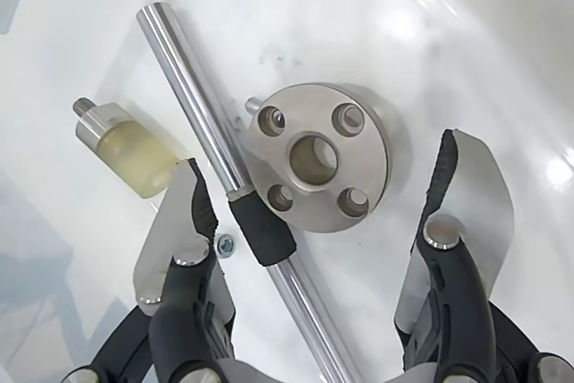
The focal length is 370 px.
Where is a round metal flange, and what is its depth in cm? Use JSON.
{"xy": [320, 154], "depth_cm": 14.9}
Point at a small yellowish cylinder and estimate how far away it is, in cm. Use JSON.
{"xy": [122, 145], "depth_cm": 17.2}
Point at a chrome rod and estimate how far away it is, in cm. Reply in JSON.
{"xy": [214, 138], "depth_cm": 16.4}
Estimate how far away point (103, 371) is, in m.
0.07
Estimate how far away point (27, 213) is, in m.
0.23
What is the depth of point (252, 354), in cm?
20.5
